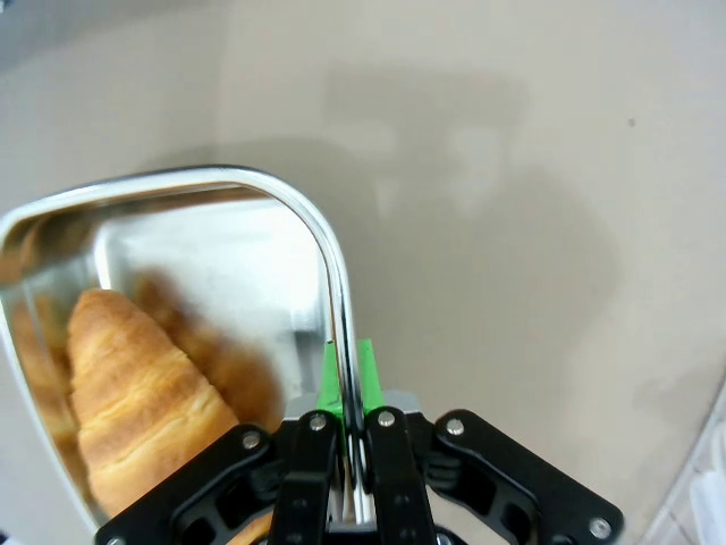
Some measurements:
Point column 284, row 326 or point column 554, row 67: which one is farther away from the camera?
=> Point column 284, row 326.
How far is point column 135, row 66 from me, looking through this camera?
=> 6.3 inches.
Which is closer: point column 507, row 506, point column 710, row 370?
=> Point column 507, row 506.
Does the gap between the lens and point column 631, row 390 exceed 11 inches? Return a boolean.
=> False
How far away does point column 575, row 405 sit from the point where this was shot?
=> 7.0 inches.
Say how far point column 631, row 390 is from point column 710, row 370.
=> 2.2 inches.
